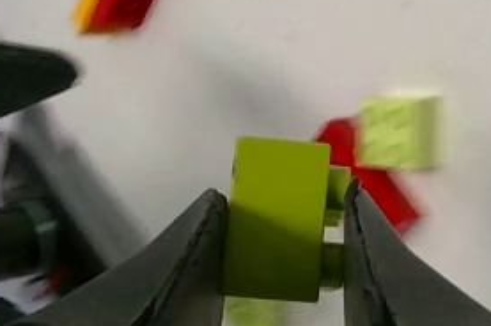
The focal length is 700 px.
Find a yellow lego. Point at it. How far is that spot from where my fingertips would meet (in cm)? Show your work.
Where the fingertips would meet: at (286, 204), depth ~ 14.9 cm
Yellow lego: at (399, 121), depth ~ 30.9 cm
Forward = object depth - fingertip depth = 30.9 - 14.9 = 16.0 cm
Right of the fingertips ~ 4.3 cm
Down from the fingertips ~ -1.9 cm
Total distance = sqrt(forward**2 + right**2 + down**2) = sqrt(16.0**2 + 4.3**2 + (-1.9)**2) = 16.7 cm
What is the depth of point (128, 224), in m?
0.527
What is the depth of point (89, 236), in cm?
55.1
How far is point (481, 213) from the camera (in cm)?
30.6
